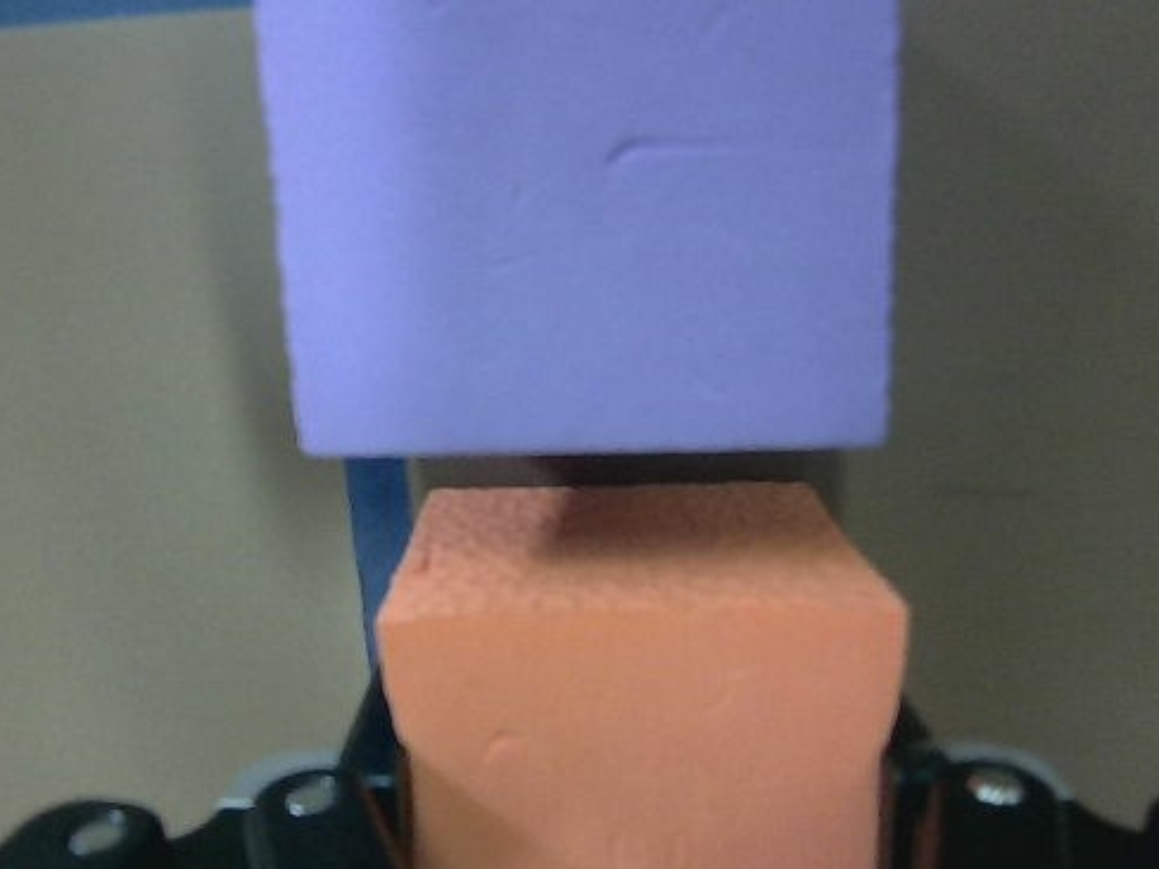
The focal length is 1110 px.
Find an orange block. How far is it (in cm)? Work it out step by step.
Location: (647, 751)
Edge pixels: (400, 736), (884, 736)
Size in the image = 884 - 400 = 484 px
Actual size ≈ 5.3 cm
Depth = focal length · actual size / size in the image = 1110 · 5.3 / 484 = 12.2 cm
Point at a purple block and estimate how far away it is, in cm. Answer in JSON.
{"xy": [575, 134], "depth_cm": 10.4}
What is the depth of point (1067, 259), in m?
0.16
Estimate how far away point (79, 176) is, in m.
0.17
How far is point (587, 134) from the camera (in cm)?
10.4
